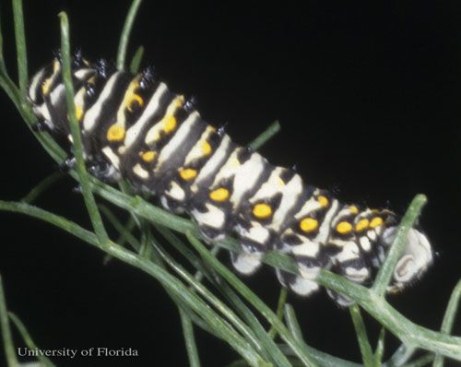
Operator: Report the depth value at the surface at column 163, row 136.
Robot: 0.084 meters
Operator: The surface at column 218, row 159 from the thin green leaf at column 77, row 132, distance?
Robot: 0.016 meters
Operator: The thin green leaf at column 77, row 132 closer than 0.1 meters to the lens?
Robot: yep
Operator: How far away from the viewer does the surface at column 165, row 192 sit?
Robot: 0.085 meters
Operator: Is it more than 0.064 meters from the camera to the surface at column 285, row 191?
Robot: yep
